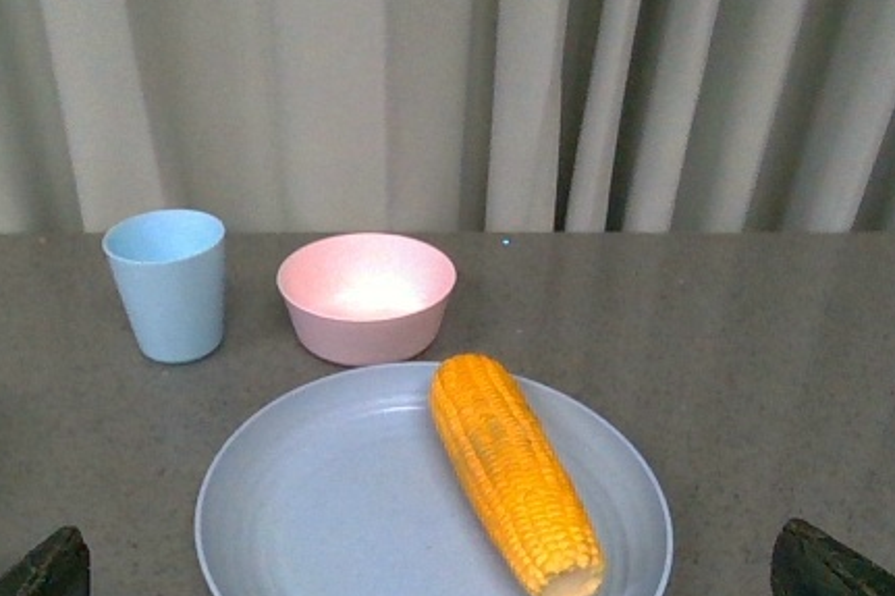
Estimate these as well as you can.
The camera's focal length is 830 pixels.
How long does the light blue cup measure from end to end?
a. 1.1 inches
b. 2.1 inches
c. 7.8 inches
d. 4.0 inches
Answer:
d
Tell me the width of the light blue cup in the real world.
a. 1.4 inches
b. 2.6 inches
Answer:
b
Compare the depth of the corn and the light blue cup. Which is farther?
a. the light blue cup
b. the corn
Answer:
a
